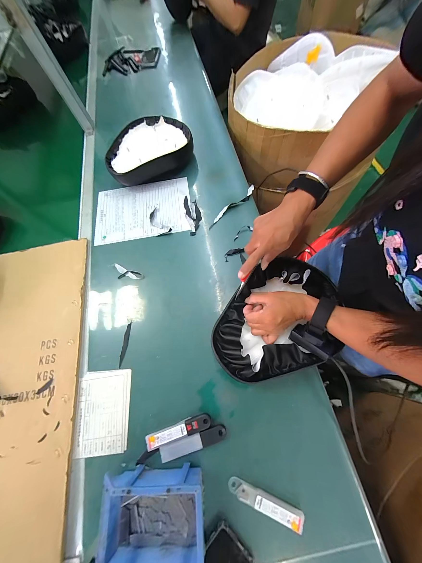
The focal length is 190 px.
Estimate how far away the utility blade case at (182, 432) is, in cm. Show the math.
Opposite edges: (146, 443), (211, 418)
Actual span ≈ 13.5 cm
Apparent span = sqrt((211 - 146)^2 + (443 - 418)^2) = 70 px
Depth = focal length * actual span / apparent span = 190 * 13.5 / 70 = 36.6 cm
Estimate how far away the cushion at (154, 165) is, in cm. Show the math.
Opposite edges: (105, 154), (193, 154)
Actual span ≈ 28.9 cm
Apparent span = 193 - 105 = 88 px
Depth = focal length * actual span / apparent span = 190 * 28.9 / 88 = 62.4 cm
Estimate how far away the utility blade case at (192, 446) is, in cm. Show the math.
Opposite edges: (160, 456), (226, 430)
Actual span ≈ 13.5 cm
Apparent span = sqrt((226 - 160)^2 + (456 - 430)^2) = 71 px
Depth = focal length * actual span / apparent span = 190 * 13.5 / 71 = 36.1 cm
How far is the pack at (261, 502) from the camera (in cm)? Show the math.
Opposite edges: (227, 482), (303, 525)
Actual span ≈ 15.0 cm
Apparent span = sqrt((303 - 227)^2 + (525 - 482)^2) = 87 px
Depth = focal length * actual span / apparent span = 190 * 15.0 / 87 = 32.8 cm
